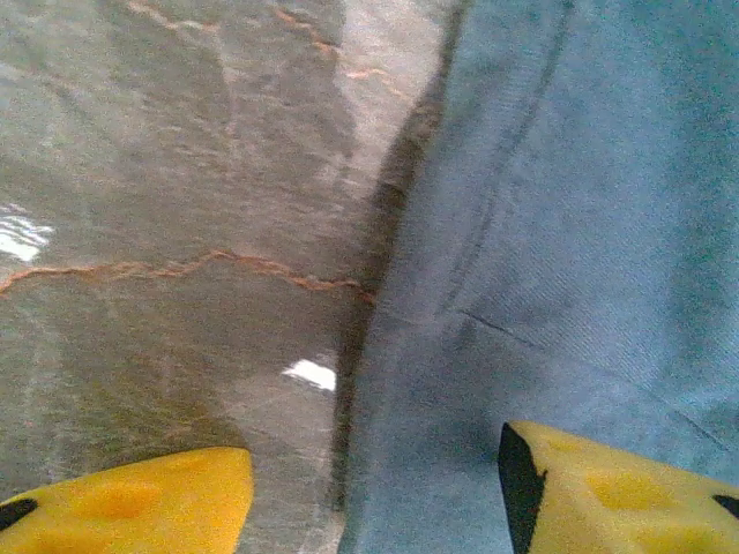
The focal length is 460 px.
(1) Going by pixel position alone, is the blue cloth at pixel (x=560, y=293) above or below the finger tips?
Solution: Above.
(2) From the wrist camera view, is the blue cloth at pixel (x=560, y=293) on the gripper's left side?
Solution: No.
